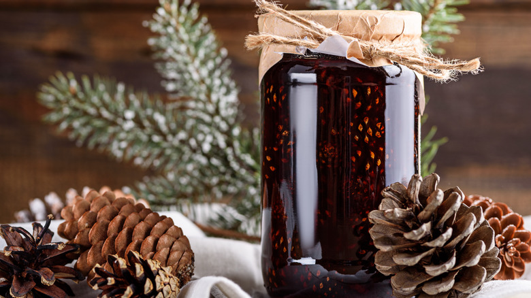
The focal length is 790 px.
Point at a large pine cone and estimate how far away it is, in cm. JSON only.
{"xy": [124, 233], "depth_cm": 39.1}
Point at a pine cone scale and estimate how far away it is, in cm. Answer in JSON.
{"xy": [441, 267], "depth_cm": 34.3}
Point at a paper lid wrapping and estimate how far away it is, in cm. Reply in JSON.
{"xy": [344, 26], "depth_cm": 37.9}
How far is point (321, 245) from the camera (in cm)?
38.6
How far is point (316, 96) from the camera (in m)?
0.383
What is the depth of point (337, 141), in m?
0.382
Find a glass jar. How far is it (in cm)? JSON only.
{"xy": [331, 170], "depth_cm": 38.3}
